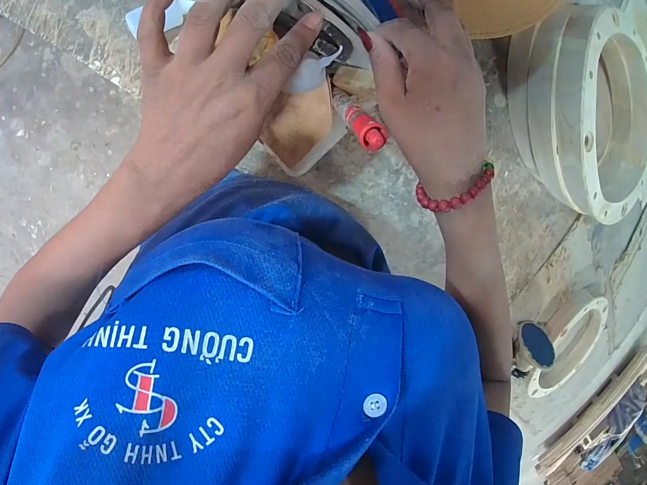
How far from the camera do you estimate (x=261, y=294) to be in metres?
0.160

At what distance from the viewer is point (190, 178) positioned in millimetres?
207

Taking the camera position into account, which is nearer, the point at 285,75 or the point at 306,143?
the point at 285,75

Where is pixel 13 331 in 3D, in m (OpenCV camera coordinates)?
(-0.199, 0.060, 0.161)

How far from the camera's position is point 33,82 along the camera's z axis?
815mm

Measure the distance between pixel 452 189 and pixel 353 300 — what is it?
97mm

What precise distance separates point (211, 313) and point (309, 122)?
0.708 ft

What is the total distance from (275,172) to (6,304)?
295 mm

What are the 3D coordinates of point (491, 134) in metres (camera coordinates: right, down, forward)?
(0.239, -0.142, 0.432)

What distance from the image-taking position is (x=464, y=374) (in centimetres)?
19.7

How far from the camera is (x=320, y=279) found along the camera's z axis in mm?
184

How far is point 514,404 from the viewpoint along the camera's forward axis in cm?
80.0

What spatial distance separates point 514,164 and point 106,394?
54.8cm

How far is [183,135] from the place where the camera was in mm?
190

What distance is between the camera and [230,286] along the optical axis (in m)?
0.158

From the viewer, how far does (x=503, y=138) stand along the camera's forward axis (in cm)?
44.4

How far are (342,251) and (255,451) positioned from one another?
20.0 centimetres

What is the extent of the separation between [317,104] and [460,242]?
172 millimetres

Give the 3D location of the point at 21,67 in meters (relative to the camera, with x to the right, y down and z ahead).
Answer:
(-0.980, -0.639, 0.775)
